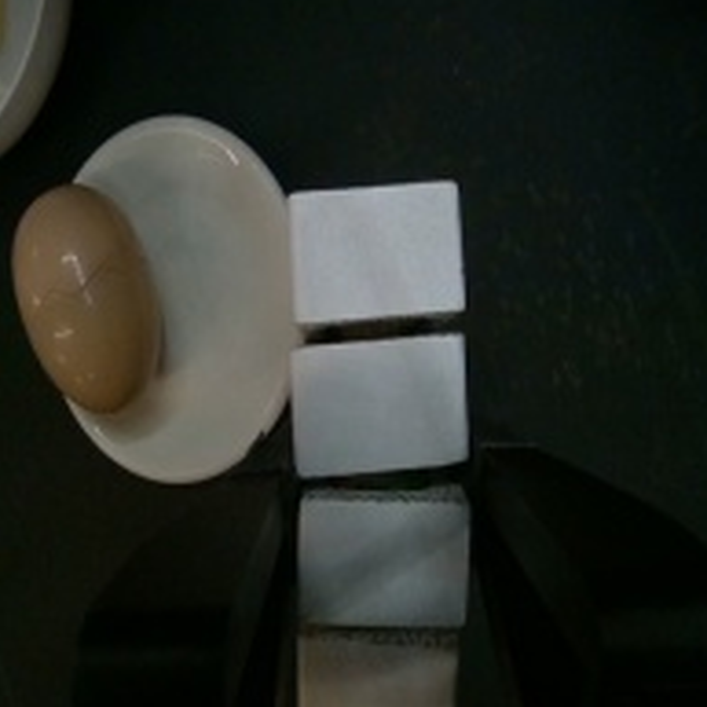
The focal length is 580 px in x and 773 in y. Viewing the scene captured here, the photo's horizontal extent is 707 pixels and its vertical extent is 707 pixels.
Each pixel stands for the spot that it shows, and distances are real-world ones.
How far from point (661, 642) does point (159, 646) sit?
0.204 ft

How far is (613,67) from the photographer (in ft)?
0.844

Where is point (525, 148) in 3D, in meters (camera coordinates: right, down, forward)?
(0.077, -0.069, 0.260)

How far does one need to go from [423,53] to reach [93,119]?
159 mm

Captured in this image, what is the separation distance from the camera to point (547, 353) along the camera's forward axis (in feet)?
0.842

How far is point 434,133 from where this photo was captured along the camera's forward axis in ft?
0.866

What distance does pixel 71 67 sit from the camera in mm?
282

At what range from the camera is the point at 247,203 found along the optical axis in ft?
0.877

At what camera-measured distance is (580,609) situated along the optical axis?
77mm

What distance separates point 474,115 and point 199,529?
0.214 m

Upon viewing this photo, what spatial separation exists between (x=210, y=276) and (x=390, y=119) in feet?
0.325

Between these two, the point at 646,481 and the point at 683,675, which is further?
the point at 646,481

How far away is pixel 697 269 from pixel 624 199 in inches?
1.55

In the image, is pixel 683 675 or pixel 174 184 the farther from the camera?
pixel 174 184

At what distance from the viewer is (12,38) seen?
0.270 m

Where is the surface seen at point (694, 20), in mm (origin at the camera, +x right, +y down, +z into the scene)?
(151, -111, 255)

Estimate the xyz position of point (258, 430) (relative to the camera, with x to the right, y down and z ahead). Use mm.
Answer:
(-41, 25, 247)

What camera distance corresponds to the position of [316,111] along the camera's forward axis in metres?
0.270

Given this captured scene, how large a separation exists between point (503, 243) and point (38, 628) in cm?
25.4

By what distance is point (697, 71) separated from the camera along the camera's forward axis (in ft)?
0.835
